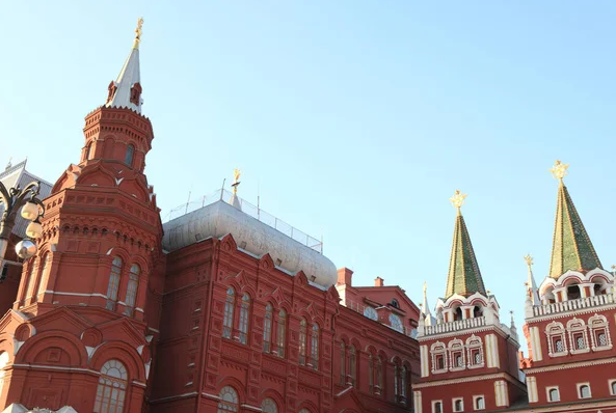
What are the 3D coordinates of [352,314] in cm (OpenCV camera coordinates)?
(303, 737, 4701)

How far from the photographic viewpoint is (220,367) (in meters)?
35.0

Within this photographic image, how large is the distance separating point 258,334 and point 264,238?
6012 millimetres

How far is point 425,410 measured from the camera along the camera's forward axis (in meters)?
45.0

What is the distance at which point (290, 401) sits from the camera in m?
38.4

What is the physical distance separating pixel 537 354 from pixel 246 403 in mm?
18103

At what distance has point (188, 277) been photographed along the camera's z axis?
37279 mm

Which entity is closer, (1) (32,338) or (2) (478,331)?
(1) (32,338)

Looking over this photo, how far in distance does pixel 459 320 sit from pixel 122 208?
24.9 m

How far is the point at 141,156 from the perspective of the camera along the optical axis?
37.6 meters

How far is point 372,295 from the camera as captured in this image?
58916 millimetres

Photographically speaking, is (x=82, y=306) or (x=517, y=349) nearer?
(x=82, y=306)

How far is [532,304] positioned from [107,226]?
2626cm

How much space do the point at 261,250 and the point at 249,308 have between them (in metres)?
3.87

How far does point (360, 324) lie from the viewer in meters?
47.6

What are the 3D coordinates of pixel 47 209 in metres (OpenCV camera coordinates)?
(-12.81, 0.13, 33.99)

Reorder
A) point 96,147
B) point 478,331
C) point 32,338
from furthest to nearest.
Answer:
point 478,331 → point 96,147 → point 32,338

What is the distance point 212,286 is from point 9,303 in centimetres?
1016

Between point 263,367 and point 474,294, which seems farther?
point 474,294

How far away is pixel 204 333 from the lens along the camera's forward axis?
1366 inches

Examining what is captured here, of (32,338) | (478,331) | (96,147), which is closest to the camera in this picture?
(32,338)

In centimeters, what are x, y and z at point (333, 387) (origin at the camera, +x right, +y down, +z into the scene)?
(160, 1120, 4276)

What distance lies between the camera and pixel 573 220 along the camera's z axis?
46577 mm
